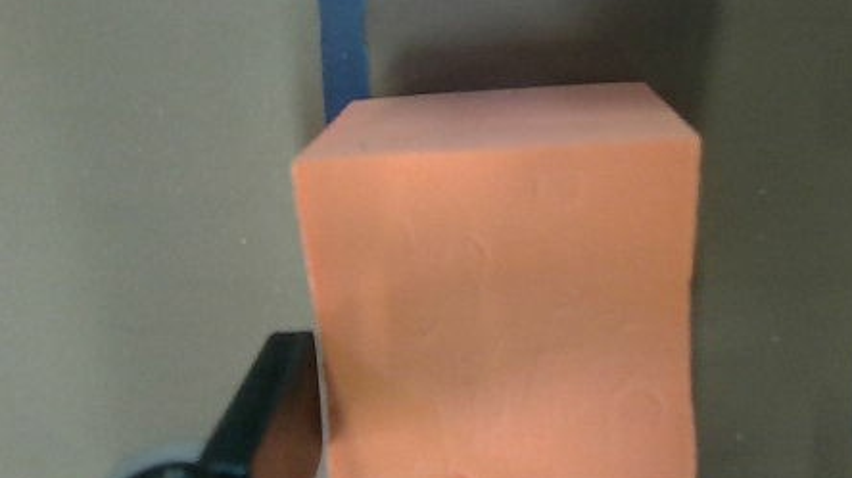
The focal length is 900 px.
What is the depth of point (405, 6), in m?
0.19
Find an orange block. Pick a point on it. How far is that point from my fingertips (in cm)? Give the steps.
Where the fingertips would meet: pixel (587, 351), depth ≈ 15.9 cm
Orange block: pixel (499, 237), depth ≈ 13.5 cm
Ahead = object depth - fingertip depth = 13.5 - 15.9 = -2.4 cm
Right of the fingertips ≈ -1.5 cm
Down from the fingertips ≈ -2.3 cm
Straight-line distance = √(ahead² + right² + down²) = √((-2.4)² + (-1.5)² + (-2.3)²) = 3.6 cm
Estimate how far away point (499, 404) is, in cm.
14.1
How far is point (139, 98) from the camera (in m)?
0.19
